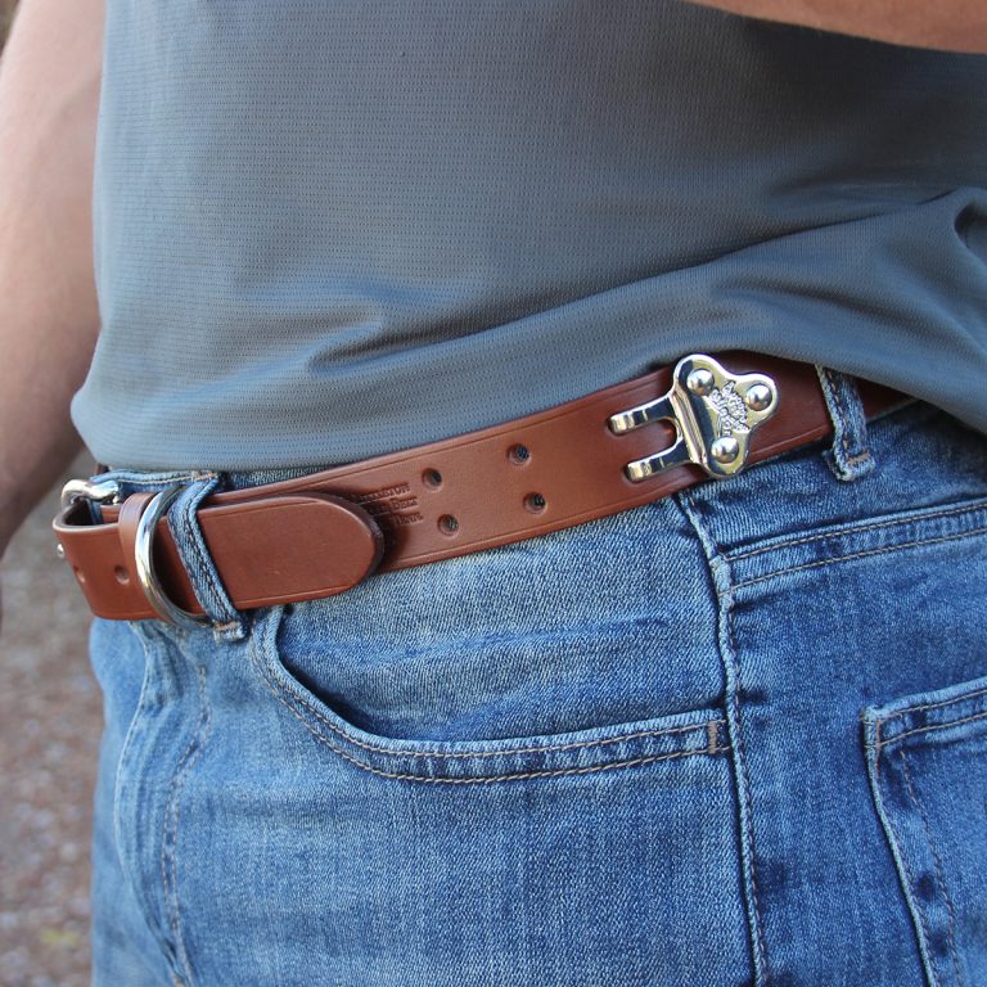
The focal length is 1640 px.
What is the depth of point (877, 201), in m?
0.594
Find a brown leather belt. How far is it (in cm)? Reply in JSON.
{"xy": [459, 487], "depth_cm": 59.3}
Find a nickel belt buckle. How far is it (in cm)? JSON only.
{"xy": [703, 418], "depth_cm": 56.9}
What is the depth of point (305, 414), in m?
0.614
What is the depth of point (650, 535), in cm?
58.1
